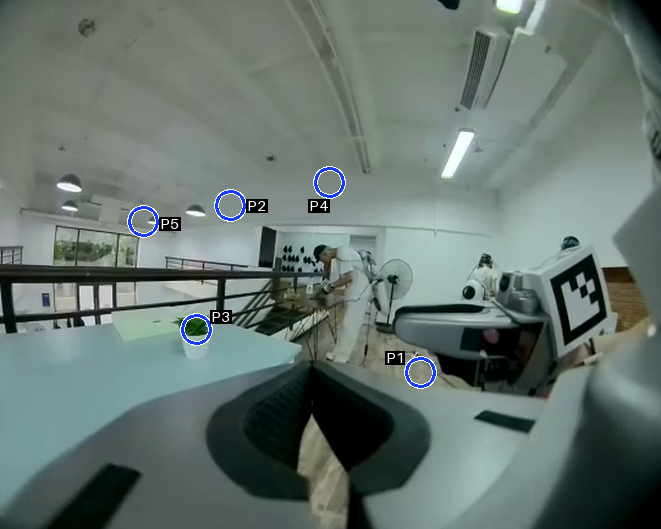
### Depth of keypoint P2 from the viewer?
4.97 metres.

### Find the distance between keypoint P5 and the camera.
4.39 metres.

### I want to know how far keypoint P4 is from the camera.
4.20 metres.

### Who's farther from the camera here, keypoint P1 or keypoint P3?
Keypoint P1.

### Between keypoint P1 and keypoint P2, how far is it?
5.97 metres.

